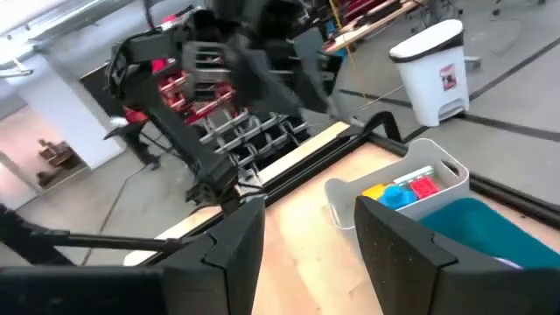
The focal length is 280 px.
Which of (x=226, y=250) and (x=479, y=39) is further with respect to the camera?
(x=479, y=39)

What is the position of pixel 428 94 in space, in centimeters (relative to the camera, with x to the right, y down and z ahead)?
(102.7, -44.8, 195.8)

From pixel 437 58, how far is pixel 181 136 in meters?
1.845

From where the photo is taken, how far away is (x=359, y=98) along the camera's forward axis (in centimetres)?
320.5

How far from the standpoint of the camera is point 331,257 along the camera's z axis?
0.467m

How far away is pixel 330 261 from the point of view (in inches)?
18.17

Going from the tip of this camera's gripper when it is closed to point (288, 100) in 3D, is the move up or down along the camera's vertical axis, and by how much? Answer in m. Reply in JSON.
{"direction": "up", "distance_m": 0.074}

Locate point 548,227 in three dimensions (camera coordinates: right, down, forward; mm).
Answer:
(330, 84, 346)

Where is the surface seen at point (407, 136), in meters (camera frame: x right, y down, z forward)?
(0.962, -0.170, 2.144)

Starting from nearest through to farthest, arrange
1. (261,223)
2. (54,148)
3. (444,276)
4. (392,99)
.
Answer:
(444,276) < (261,223) < (392,99) < (54,148)

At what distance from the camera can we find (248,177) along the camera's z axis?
2.578 ft

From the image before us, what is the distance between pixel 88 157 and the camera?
481.1 cm

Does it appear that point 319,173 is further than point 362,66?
No

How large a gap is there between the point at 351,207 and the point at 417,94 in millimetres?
1781

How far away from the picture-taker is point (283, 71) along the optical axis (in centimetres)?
32.6

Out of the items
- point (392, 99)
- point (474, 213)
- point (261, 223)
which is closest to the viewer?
point (261, 223)

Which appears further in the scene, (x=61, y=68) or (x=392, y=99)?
(x=61, y=68)

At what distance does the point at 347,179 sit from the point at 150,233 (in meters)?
2.560

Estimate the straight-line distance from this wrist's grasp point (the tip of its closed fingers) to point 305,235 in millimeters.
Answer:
447

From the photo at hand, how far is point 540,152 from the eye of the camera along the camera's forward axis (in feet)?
4.775

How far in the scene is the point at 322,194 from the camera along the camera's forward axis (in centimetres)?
61.4

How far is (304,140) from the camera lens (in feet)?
8.020

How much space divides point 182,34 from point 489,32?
12.062ft

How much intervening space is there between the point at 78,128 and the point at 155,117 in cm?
510.9

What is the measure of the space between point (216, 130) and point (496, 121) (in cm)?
195.2

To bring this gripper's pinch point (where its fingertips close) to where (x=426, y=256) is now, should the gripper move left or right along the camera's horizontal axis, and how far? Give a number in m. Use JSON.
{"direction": "right", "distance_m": 0.021}

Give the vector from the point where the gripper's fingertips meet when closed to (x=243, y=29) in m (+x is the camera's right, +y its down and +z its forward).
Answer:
(-0.053, -0.167, 0.212)
